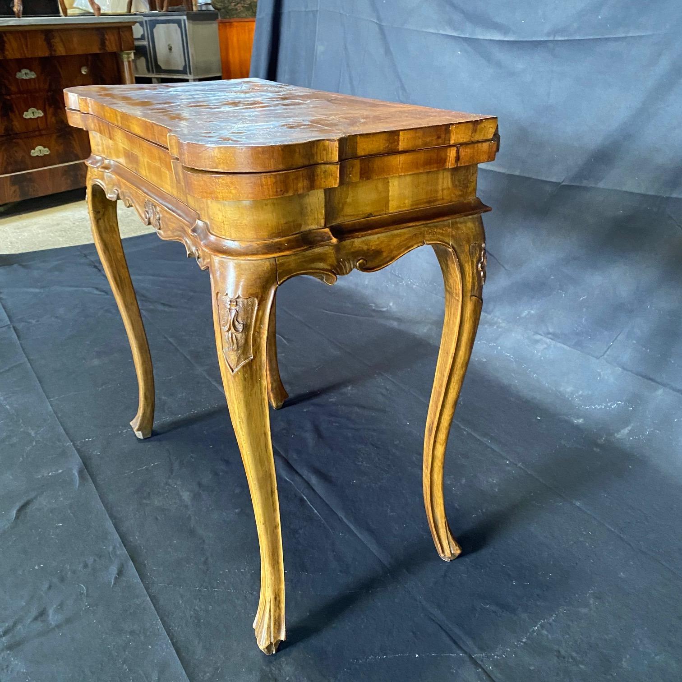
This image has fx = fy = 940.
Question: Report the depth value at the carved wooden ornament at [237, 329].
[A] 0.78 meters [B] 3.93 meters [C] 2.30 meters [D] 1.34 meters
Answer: D

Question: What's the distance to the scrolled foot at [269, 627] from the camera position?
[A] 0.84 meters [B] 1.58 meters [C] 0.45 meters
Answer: B

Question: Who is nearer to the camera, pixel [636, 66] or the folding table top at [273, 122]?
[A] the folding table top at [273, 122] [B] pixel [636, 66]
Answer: A

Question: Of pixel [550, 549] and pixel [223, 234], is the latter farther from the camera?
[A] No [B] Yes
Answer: A

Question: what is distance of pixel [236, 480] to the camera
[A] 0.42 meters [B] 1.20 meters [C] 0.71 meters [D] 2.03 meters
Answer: D

